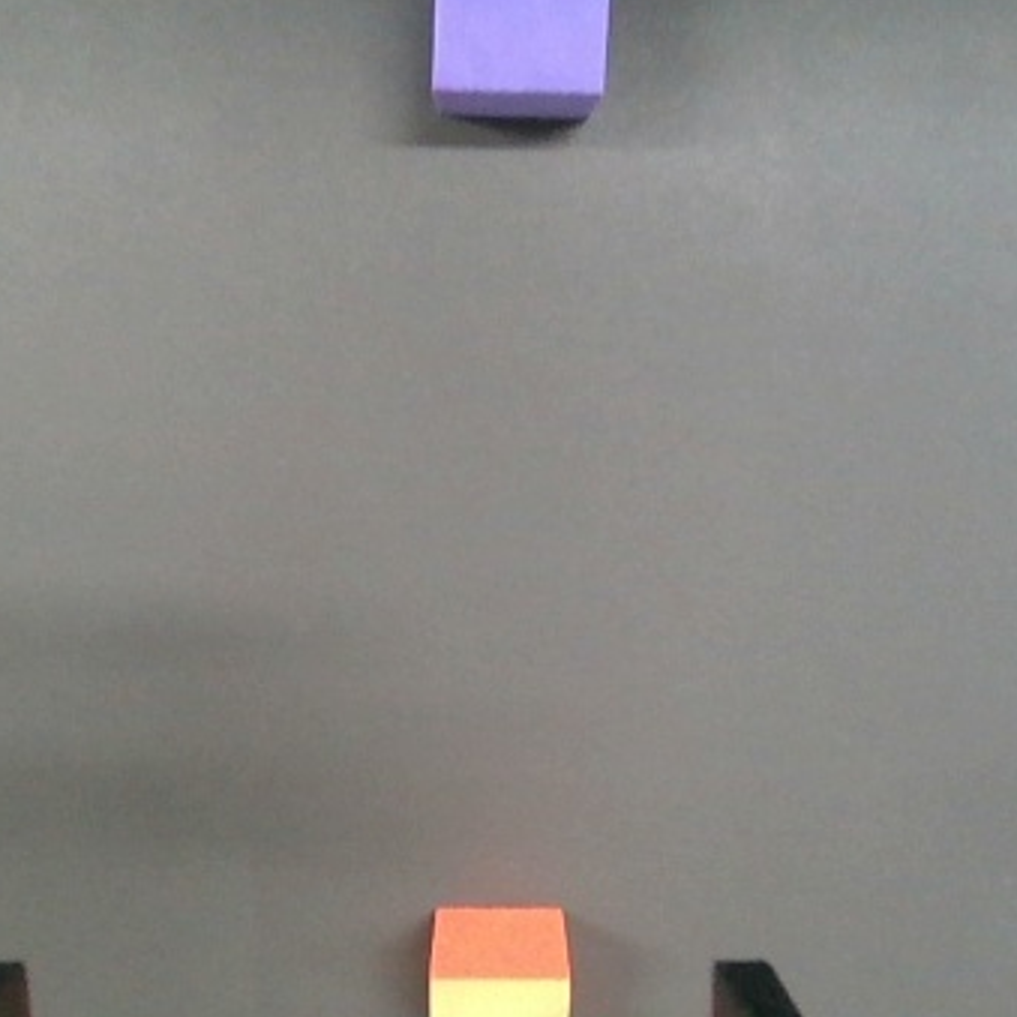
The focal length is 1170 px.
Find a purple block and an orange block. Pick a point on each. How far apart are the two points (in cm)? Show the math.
Purple block: pixel (523, 10), depth ≈ 40.3 cm
Orange block: pixel (499, 1000), depth ≈ 49.6 cm
Offset in the image plane ≈ 37.8 cm
Depth offset = 49.6 - 40.3 = 9.3 cm
Straight-line distance = √(offset in the image plane² + depth offset²) = √(37.8² + 9.3²) = 38.9 cm
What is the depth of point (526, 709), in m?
0.53
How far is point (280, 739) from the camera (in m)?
0.54
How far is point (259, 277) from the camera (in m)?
0.49
